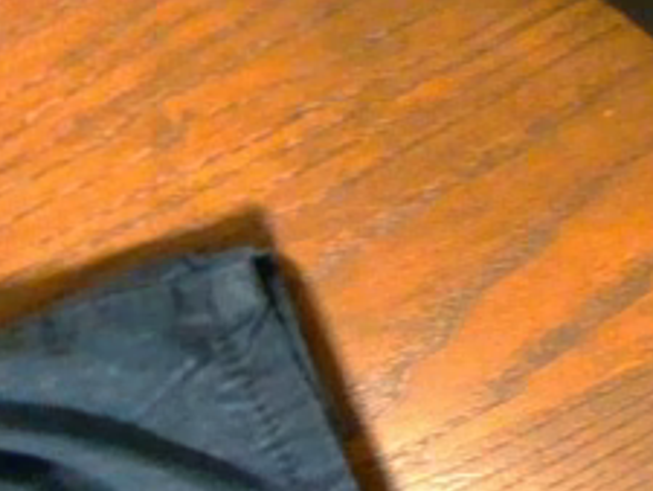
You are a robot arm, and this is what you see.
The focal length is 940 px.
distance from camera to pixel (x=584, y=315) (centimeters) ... 23.2
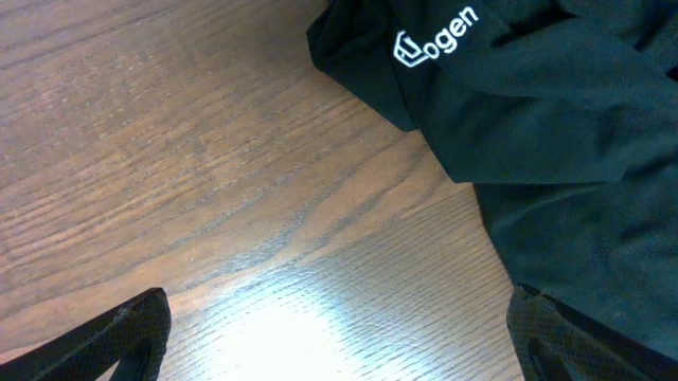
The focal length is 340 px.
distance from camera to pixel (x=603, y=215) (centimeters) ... 23.4
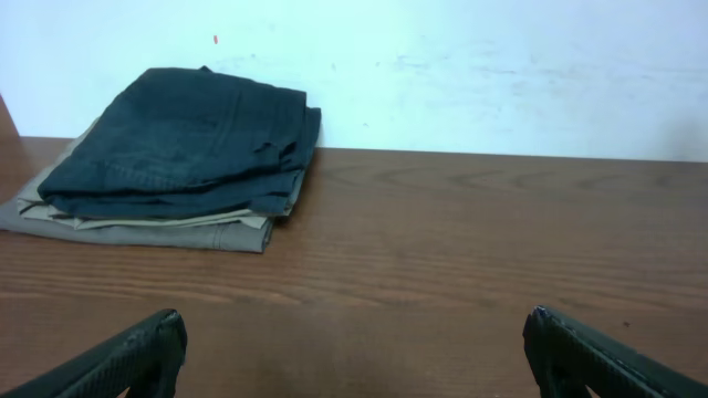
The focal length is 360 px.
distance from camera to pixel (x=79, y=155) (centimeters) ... 35.8
